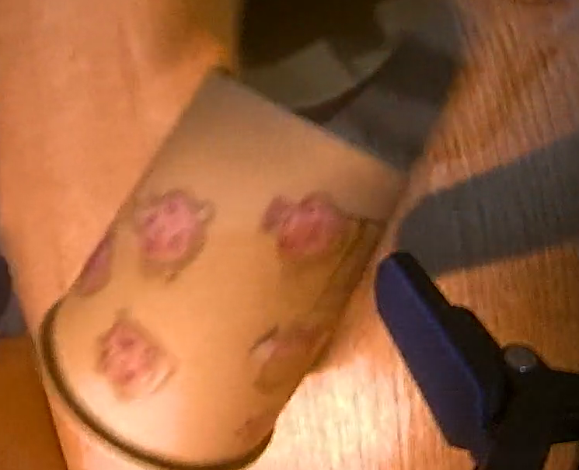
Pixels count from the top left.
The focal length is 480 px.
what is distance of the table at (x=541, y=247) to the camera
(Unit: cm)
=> 11.7 cm.
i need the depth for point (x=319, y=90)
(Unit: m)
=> 0.122 m.
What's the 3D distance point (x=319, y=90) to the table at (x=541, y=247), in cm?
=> 7.5 cm.
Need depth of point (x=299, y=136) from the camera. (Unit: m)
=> 0.086 m.
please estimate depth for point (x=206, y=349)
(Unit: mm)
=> 95 mm.
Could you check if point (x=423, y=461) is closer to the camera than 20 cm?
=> Yes.
